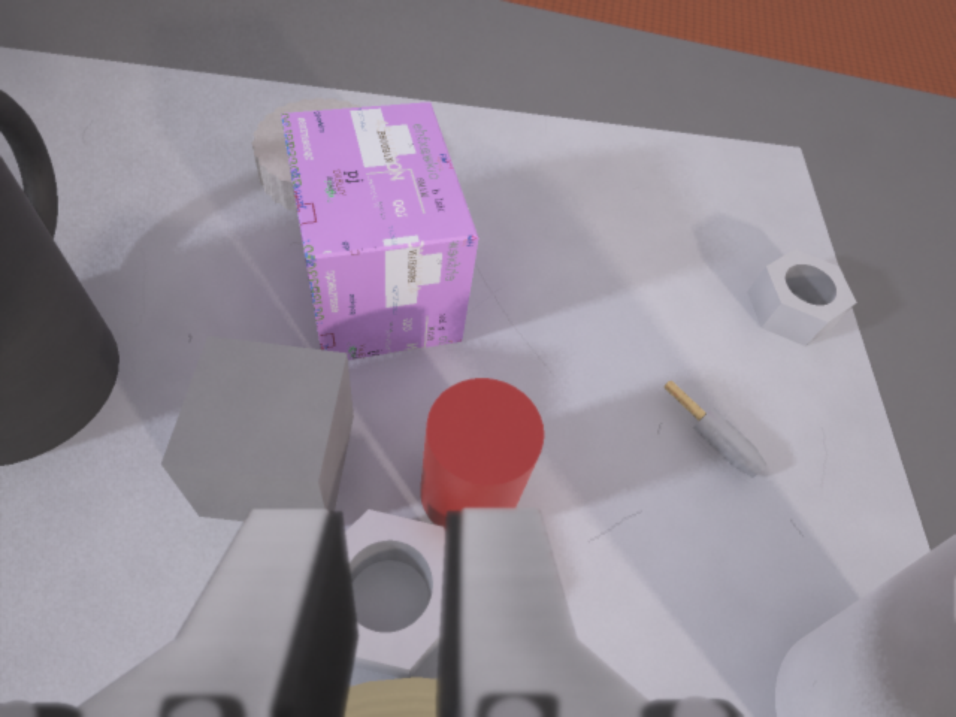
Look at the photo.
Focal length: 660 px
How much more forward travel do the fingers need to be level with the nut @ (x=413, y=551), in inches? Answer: Roughly 3.1 inches.
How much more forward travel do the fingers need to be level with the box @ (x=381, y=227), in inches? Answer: Roughly 5.2 inches.
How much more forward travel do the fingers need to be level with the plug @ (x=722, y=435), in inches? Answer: Roughly 5.0 inches.
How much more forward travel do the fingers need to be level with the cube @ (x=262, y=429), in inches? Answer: Roughly 3.4 inches.
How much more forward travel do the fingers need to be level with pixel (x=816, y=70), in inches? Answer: Roughly 13.7 inches.
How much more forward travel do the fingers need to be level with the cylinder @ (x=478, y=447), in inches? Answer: Roughly 3.2 inches.
